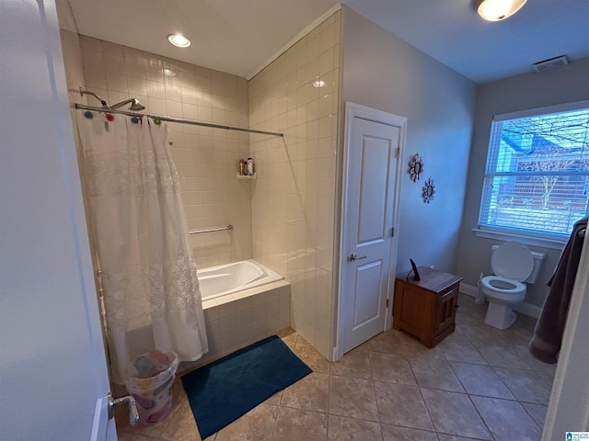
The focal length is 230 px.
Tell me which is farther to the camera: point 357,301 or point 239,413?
point 357,301

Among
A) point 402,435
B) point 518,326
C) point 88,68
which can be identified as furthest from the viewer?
point 518,326

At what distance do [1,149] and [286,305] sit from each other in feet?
7.61

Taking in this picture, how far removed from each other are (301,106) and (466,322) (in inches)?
109

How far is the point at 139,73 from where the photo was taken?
2.12 m

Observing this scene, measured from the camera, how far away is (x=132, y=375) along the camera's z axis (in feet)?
5.09

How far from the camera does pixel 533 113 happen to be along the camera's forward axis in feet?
7.98

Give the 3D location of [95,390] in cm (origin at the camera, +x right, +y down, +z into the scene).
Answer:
(-51, 43, 59)

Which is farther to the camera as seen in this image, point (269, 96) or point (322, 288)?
point (269, 96)

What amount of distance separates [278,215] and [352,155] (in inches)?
39.4

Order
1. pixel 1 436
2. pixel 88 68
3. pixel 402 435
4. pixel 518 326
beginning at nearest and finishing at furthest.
pixel 1 436, pixel 402 435, pixel 88 68, pixel 518 326

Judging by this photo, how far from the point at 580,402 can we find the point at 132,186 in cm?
210

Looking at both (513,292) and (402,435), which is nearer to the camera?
(402,435)

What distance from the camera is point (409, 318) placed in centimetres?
223

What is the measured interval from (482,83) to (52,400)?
3.99m

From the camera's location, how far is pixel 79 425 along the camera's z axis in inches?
18.2

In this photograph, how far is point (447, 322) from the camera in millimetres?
2223

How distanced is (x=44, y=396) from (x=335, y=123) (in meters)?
1.75

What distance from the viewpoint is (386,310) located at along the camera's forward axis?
2299mm

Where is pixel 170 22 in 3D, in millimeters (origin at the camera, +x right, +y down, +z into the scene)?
(-925, -1482, 1737)

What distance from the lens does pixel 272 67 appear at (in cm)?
223

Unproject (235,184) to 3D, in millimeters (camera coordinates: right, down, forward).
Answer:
(-704, -431, 2756)

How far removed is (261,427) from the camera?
57.1 inches
